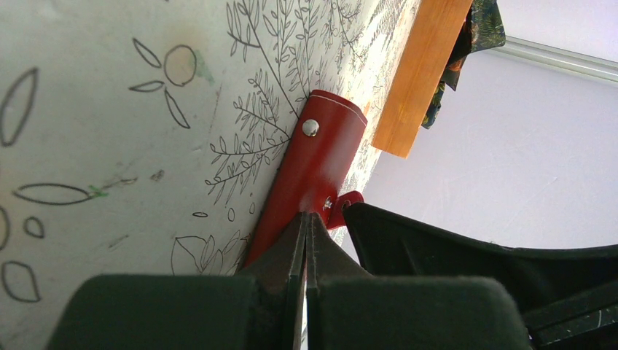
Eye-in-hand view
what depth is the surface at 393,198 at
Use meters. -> Close to 0.641 meters.
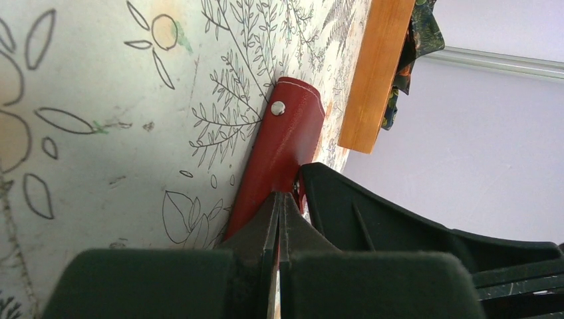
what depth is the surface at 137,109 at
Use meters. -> Close to 0.067 meters.
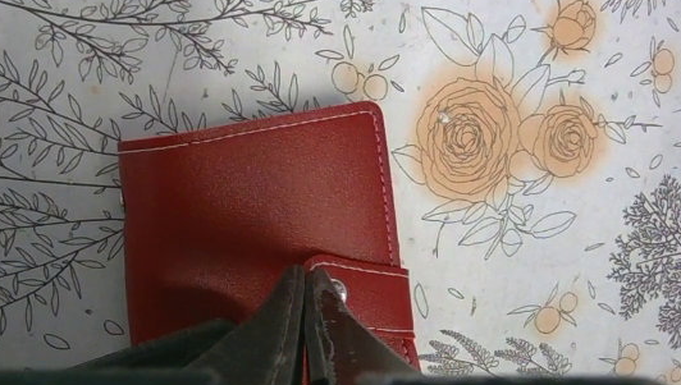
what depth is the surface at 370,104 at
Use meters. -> Close to 0.158 meters.
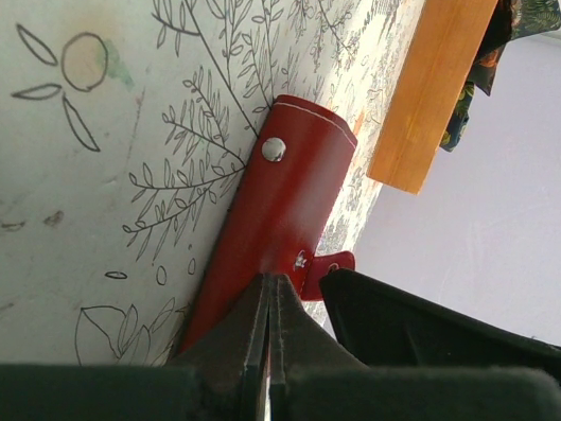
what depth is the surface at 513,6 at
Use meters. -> Close to 0.338 meters.
